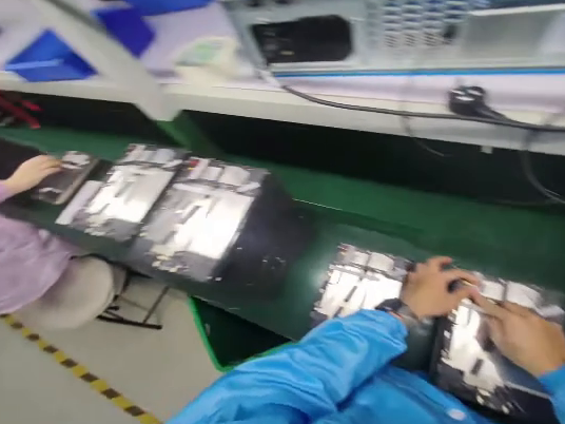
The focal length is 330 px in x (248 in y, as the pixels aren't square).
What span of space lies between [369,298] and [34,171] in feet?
3.067

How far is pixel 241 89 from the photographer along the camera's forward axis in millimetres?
449

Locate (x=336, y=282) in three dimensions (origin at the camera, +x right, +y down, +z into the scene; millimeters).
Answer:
(114, 195, 721)

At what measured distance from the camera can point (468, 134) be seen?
0.365 m

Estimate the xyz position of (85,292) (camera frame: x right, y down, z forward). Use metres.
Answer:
(-0.735, 0.393, 1.230)

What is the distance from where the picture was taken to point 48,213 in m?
1.095

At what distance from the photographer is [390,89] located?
0.375 meters

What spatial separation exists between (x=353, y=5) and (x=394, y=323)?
529 millimetres

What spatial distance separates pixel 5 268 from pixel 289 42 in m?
1.165

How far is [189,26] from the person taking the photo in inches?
24.20

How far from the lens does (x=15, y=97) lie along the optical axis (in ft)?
2.978

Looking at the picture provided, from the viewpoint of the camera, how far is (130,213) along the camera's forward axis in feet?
1.773

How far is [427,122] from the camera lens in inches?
14.69

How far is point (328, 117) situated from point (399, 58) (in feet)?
0.390

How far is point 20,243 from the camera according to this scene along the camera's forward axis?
3.336 ft

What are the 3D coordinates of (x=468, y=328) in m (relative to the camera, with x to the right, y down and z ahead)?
(0.300, 0.247, 0.563)
